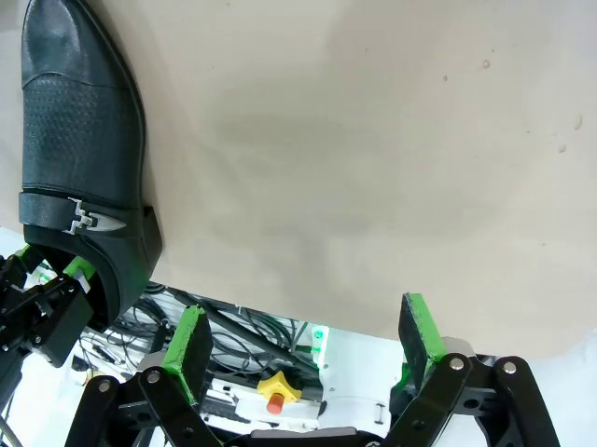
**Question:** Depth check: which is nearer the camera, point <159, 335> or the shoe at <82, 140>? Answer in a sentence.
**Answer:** Between the shoe at <82, 140> and point <159, 335>, the nearer to the camera turns out to be the shoe at <82, 140>.

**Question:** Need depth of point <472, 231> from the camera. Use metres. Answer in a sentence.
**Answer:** From where the picture was taken, point <472, 231> is about 0.234 metres away.

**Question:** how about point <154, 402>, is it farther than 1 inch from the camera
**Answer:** yes

